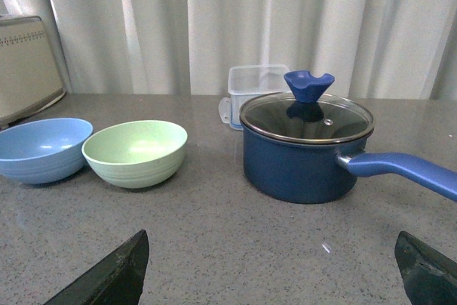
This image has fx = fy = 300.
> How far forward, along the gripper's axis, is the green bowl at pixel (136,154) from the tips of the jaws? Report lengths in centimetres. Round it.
32
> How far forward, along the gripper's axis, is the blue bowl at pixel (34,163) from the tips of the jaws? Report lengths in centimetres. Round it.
24
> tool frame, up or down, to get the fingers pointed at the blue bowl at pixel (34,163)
down
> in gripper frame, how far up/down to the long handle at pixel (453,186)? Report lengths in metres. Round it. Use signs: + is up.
-0.06
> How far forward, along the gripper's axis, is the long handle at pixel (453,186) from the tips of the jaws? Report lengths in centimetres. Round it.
12
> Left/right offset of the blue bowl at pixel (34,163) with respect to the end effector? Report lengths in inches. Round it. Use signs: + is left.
10
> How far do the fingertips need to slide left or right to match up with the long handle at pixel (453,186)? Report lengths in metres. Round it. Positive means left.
-0.16
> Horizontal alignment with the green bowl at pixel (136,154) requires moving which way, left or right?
left
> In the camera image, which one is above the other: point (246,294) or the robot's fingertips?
the robot's fingertips
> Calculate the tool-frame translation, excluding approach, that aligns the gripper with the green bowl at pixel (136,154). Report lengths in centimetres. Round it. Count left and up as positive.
(17, -13)
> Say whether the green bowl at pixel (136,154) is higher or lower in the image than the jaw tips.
higher
